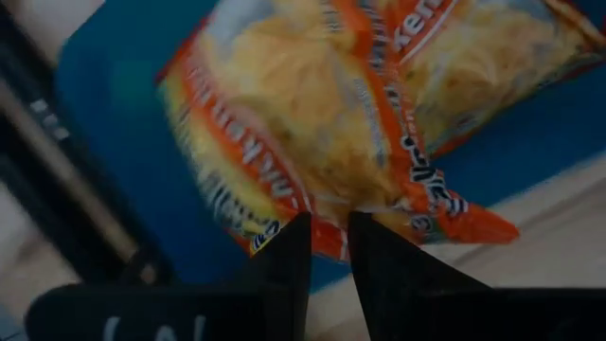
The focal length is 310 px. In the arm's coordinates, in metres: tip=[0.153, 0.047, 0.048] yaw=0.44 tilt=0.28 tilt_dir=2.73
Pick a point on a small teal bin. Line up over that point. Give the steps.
Small teal bin: at (113, 123)
Going straight down, the gripper lands at: (334, 224)
Offset right in the picture ≈ -0.149 m
Offset up in the picture ≈ 0.040 m
Picture right, in the arm's axes = (cos(yaw), sin(yaw)) = (cos(0.44), sin(0.44)) = (0.905, 0.426)
Picture up, in the arm's axes = (-sin(yaw), cos(yaw)) = (-0.426, 0.905)
Move = offset right × picture right + offset up × picture up = -0.149 × (0.905, 0.426) + 0.040 × (-0.426, 0.905) = (-0.152, -0.027) m
New position = tip + move = (0.153, 0.047) + (-0.152, -0.027) = (0.001, 0.020) m
Distance to move = √((-0.152)² + (-0.027)²) = 0.154 m
Lined up before the move (within 0.02 m)? 0.154 ≥ 0.02, so no
